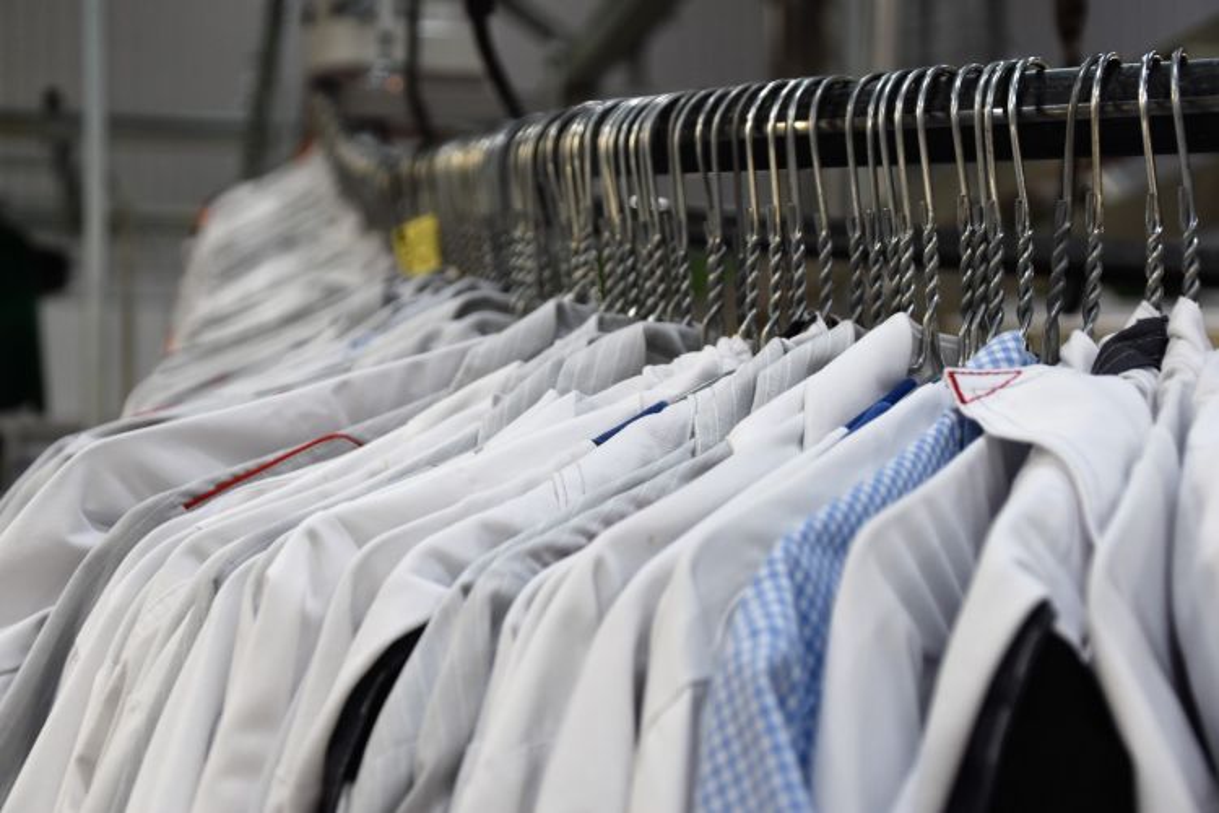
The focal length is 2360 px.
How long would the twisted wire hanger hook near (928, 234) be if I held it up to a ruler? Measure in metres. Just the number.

0.11

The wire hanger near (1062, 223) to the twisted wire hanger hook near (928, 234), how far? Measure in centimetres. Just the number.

6

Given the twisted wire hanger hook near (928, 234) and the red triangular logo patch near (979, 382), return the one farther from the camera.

twisted wire hanger hook

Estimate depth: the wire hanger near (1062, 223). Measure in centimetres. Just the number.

85

